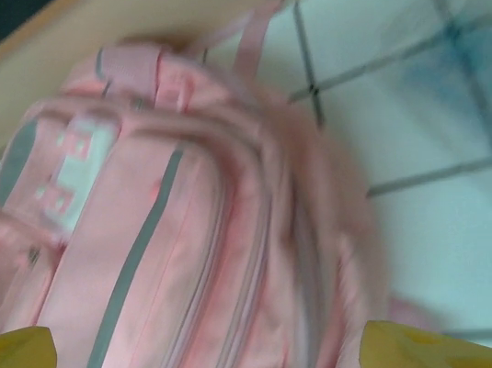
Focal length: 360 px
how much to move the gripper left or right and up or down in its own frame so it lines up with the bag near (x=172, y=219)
To line the gripper up with the bag near (x=172, y=219) in its own frame, it should move 0.8 inches left and 1.8 inches down.

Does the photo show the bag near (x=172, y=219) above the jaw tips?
Yes.

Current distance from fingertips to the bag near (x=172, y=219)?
Around 6.3 inches, I'd say.

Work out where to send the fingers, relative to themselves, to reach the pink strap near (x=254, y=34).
The fingertips need to go 2.1 inches right, 2.7 inches up and 12.9 inches forward.

